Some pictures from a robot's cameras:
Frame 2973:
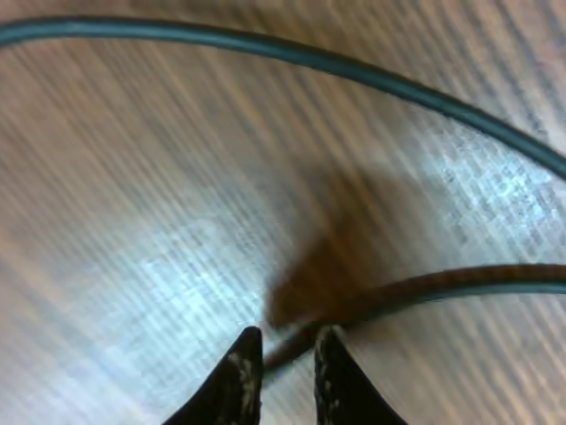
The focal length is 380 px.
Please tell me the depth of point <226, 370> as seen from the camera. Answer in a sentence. Point <226, 370> lies at roughly 7.0 centimeters from the camera.
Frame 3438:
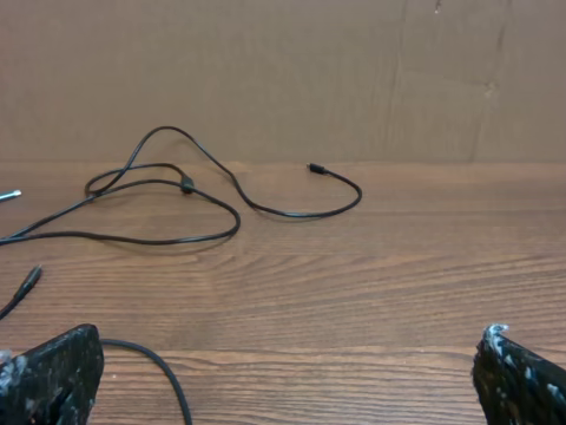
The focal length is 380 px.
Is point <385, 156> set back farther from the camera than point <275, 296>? yes
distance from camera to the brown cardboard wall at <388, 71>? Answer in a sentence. The camera is separated from the brown cardboard wall at <388, 71> by 55.8 centimeters.
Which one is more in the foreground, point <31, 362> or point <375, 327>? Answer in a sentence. Between point <31, 362> and point <375, 327>, the lens is nearest to point <31, 362>.
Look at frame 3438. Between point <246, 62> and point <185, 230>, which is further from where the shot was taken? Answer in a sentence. Between point <185, 230> and point <246, 62>, the greater distance from the camera belongs to point <246, 62>.
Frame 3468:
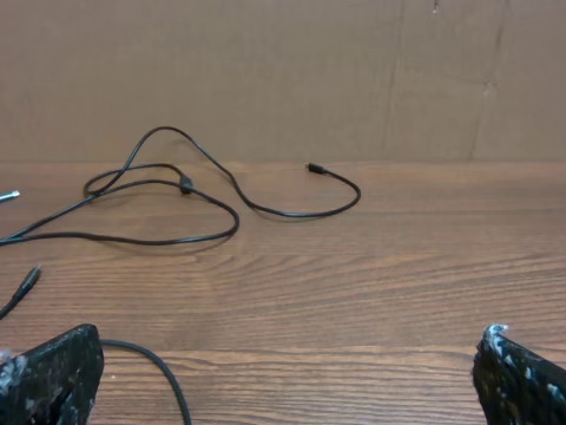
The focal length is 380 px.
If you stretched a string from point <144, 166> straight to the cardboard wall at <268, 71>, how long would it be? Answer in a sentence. Point <144, 166> and the cardboard wall at <268, 71> sit about 24.1 centimeters from each other.
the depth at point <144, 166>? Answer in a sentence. Point <144, 166> has a depth from the camera of 60.4 centimeters.
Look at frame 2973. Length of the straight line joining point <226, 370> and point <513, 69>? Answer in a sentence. As the crow flies, point <226, 370> to point <513, 69> is 8.3 centimeters.
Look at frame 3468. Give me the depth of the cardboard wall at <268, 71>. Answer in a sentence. From the lens, the cardboard wall at <268, 71> is about 55.9 centimeters away.
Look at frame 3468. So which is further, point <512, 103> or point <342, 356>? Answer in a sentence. Of point <512, 103> and point <342, 356>, the one sitting further away is point <512, 103>.
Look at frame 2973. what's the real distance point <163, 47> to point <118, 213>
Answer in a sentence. In the real scene, point <163, 47> and point <118, 213> are separated by 4.3 centimeters, point to point.
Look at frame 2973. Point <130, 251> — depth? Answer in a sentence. The z-distance from the camera to point <130, 251> is 10.3 centimeters.
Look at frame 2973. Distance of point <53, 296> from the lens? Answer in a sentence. Relative to the camera, point <53, 296> sits at a depth of 11.1 centimeters.
